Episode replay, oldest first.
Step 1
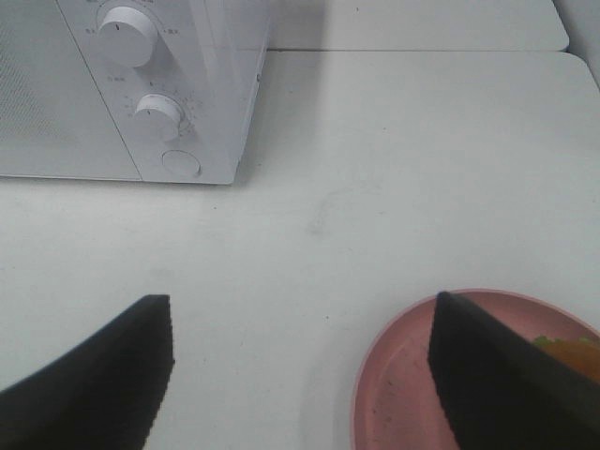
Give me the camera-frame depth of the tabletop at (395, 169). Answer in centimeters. Approx. 48.7 cm.
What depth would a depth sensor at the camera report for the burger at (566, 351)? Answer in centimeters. Approx. 28.1 cm.
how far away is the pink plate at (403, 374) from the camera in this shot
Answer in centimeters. Approx. 35.8 cm.
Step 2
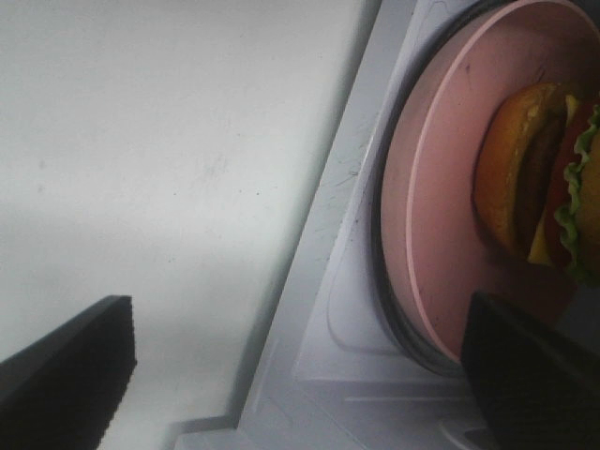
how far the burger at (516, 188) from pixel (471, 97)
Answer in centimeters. Approx. 5.5 cm.
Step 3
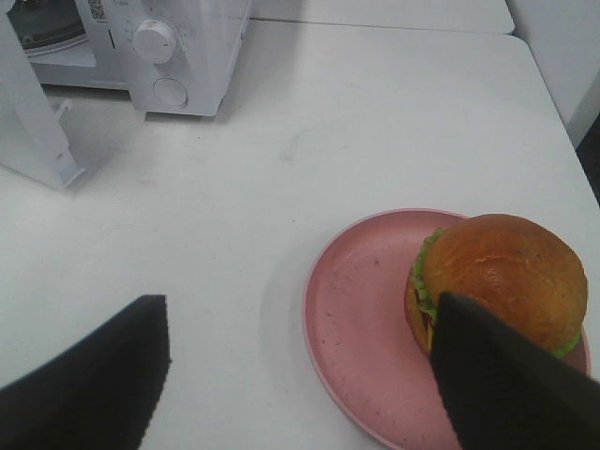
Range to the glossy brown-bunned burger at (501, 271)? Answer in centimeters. Approx. 30.3 cm.
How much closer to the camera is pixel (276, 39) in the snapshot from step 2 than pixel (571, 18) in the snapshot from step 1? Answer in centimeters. 37.2 cm.
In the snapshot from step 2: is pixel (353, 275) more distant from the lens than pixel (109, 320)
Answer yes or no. Yes.
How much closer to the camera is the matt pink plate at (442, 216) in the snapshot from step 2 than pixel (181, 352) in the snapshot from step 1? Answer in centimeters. 11.5 cm.
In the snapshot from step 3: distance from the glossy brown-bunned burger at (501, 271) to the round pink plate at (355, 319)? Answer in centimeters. Approx. 12.4 cm.
